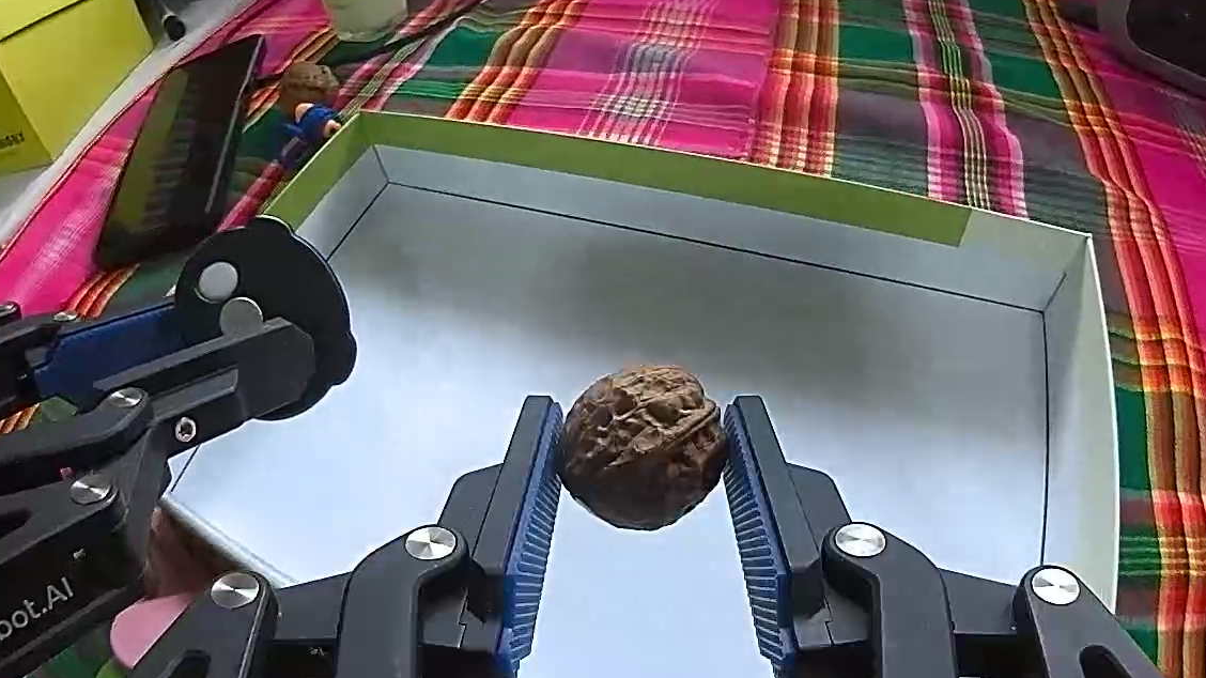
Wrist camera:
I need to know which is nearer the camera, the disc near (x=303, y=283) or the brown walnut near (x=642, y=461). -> brown walnut
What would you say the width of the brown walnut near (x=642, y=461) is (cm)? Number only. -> 3.0
